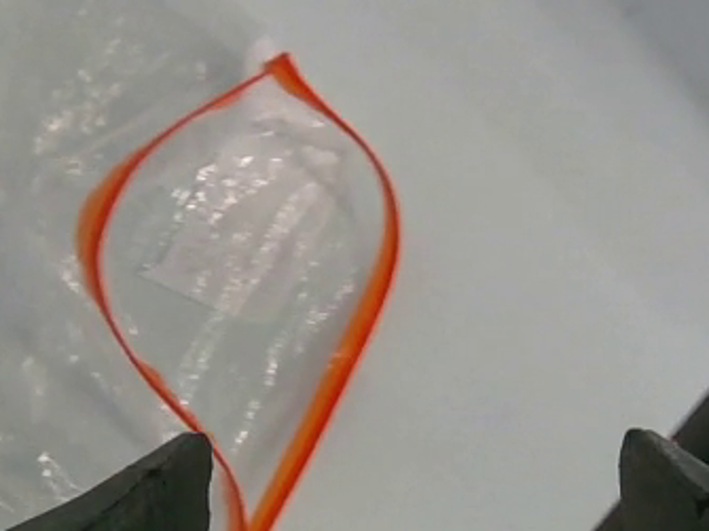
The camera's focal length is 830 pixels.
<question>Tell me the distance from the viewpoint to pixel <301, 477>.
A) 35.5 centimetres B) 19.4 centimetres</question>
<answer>A)</answer>
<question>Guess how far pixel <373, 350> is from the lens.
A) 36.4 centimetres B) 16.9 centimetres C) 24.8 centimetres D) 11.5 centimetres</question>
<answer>A)</answer>
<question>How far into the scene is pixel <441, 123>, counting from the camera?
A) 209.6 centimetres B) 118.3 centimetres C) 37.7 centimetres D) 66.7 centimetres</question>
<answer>C)</answer>
